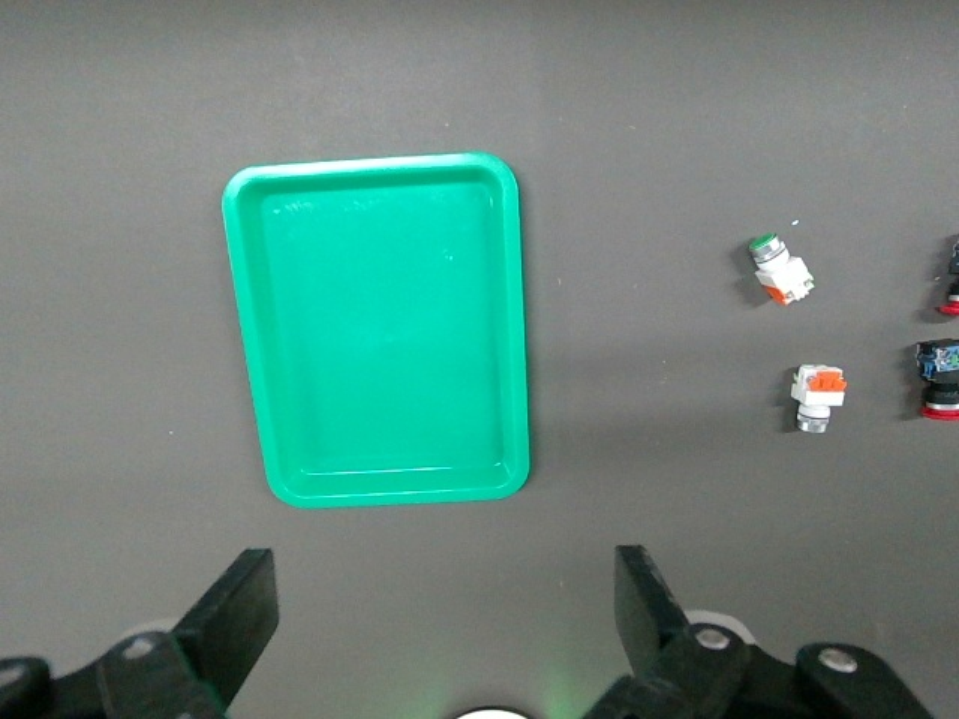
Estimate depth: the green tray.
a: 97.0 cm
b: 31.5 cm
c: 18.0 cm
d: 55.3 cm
d

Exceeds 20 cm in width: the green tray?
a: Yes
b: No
a

